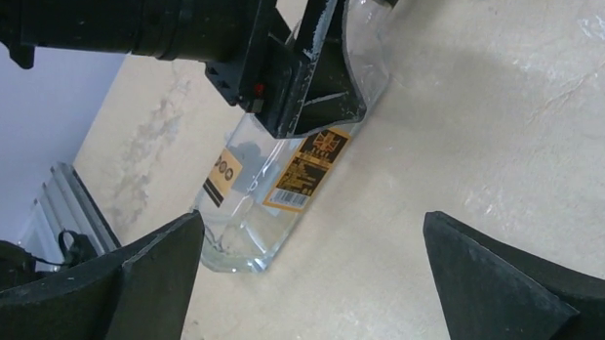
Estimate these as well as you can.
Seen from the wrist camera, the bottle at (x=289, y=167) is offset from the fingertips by two centimetres left.
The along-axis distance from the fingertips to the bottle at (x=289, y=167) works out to twelve centimetres.
